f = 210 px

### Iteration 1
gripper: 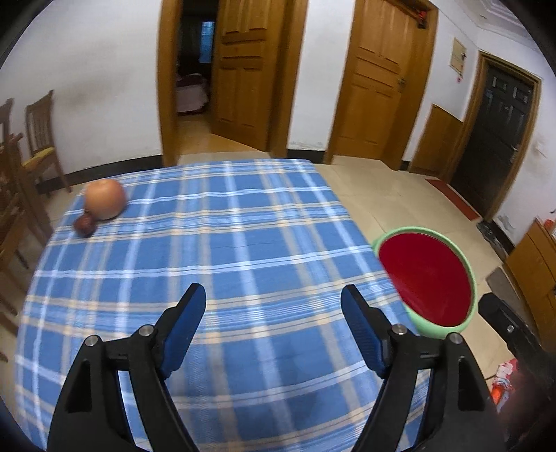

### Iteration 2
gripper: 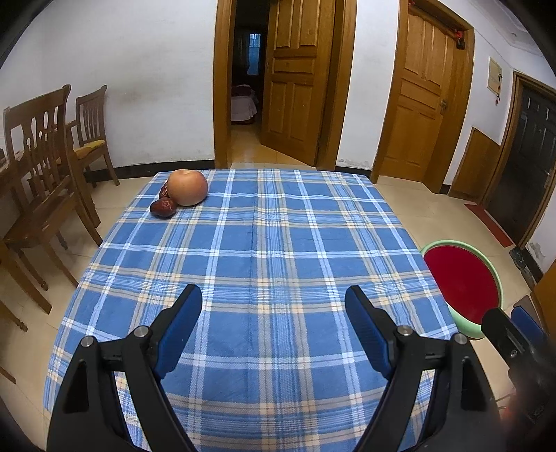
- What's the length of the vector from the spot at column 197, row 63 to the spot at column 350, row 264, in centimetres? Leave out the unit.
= 158.9
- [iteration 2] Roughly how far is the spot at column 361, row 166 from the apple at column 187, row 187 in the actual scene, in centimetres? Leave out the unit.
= 168.7
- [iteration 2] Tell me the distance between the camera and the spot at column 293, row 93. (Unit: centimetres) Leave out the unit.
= 169.7
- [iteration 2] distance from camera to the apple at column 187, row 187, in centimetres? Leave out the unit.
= 33.8
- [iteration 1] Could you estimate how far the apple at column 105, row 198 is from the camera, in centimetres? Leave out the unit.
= 24.9
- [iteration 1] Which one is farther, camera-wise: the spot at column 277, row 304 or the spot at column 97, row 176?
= spot at column 97, row 176
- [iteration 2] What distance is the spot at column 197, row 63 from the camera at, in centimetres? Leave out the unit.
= 108.6
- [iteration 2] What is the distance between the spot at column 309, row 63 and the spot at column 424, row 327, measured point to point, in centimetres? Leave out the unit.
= 197.5
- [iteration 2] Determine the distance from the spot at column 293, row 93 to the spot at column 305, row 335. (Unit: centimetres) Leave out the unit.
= 204.0
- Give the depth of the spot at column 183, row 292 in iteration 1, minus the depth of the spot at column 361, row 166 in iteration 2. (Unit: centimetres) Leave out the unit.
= -147.2
